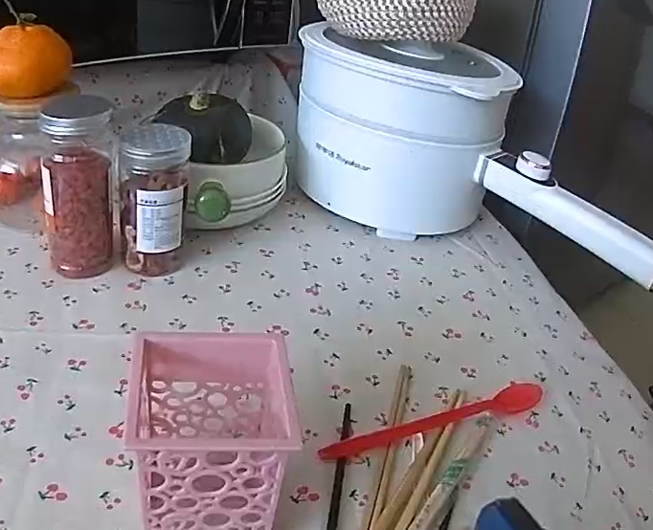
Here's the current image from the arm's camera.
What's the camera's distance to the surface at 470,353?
47.8 cm
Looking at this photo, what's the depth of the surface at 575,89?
65.7 cm
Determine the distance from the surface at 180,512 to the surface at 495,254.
45.9 cm
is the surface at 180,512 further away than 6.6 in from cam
yep
